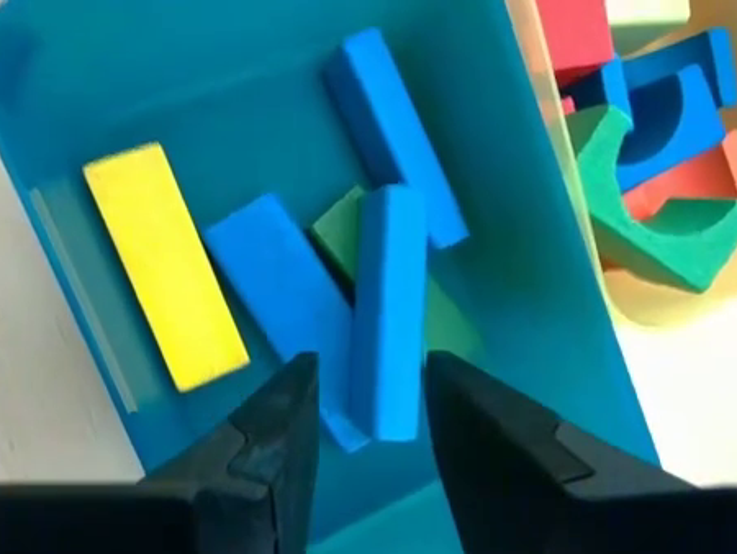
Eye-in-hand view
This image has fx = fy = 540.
> Give me the width of the yellow bar, please. Give it in cm. Number only.
2.4
> For the log: distance between the yellow bar at pixel (164, 261) and the green block at pixel (344, 230)? Give it in cm. Number only.
5.8
> Can u tell how long the yellow bar is
Give it in cm. Number only.
7.4
